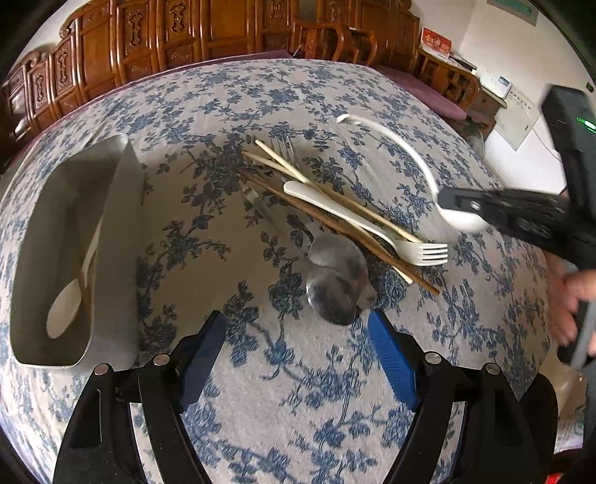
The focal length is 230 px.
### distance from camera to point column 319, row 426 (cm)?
I'd say 11.5 cm.

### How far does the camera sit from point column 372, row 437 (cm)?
11.1 cm or so.

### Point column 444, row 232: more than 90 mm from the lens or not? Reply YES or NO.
YES.

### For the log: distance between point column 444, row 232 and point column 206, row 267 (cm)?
Around 22.8 cm, point to point.

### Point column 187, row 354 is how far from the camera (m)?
It's 0.076 m away.

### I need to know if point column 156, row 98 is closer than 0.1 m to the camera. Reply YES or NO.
NO.

